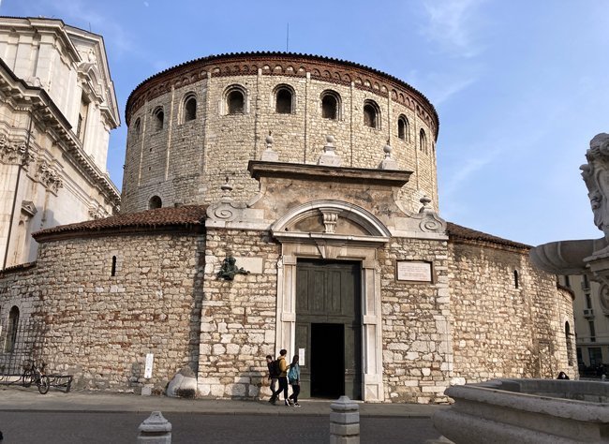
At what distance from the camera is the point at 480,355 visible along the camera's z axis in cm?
1541

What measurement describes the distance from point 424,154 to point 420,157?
2.53 ft

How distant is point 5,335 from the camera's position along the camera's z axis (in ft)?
53.4

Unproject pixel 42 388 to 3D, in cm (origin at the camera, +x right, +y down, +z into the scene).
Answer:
(-682, 433, 1316)

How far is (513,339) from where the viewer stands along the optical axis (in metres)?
16.3

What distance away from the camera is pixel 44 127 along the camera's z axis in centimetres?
2672

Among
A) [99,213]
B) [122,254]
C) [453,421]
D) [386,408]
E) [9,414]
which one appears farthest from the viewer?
[99,213]

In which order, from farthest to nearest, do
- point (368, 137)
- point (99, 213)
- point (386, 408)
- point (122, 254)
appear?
point (99, 213) → point (368, 137) → point (122, 254) → point (386, 408)

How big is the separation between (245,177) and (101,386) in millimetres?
9489

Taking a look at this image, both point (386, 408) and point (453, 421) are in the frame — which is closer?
point (453, 421)

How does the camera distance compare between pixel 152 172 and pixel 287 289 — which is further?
pixel 152 172

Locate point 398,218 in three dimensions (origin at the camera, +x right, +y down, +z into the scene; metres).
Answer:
(2.72, -0.09, 14.62)

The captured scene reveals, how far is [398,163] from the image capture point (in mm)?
22078

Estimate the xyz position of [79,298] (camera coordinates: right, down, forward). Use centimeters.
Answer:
(-654, 222, 1466)

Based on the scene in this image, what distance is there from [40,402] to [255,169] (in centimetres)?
769

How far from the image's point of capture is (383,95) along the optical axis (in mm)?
22672

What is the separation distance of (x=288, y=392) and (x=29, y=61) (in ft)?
85.1

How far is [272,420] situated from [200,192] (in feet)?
39.5

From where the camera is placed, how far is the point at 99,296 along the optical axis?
14.5 m

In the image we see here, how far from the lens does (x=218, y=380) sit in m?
12.8

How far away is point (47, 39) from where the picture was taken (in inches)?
1141

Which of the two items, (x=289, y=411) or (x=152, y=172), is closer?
(x=289, y=411)

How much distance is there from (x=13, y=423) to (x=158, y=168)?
14.4 m
